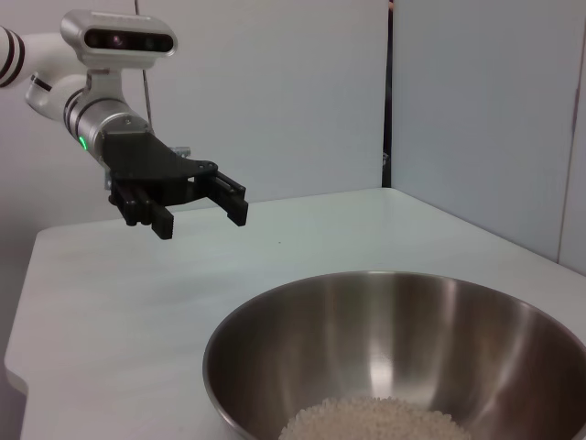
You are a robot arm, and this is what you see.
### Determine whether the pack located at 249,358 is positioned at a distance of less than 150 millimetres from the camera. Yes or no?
pack not found

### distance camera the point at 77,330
approx. 536 millimetres

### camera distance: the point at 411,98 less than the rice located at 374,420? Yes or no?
no

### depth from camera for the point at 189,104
approx. 874 millimetres

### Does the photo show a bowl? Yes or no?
yes

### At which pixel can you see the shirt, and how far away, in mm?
shirt not found

